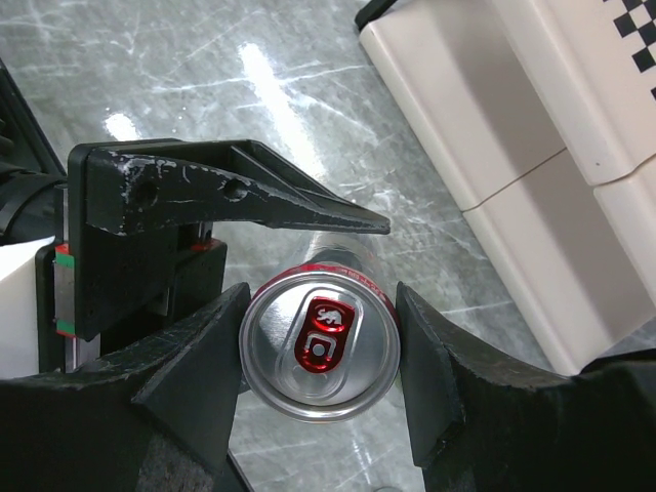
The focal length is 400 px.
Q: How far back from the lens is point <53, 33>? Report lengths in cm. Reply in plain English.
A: The distance between the camera and point <53, 33> comes out to 41.6 centimetres.
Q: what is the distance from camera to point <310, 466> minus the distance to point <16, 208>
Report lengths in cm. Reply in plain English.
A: In this image, point <310, 466> is behind point <16, 208> by roughly 30.3 centimetres.
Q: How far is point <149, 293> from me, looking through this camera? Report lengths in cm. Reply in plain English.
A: From the lens, point <149, 293> is about 15.3 centimetres away.
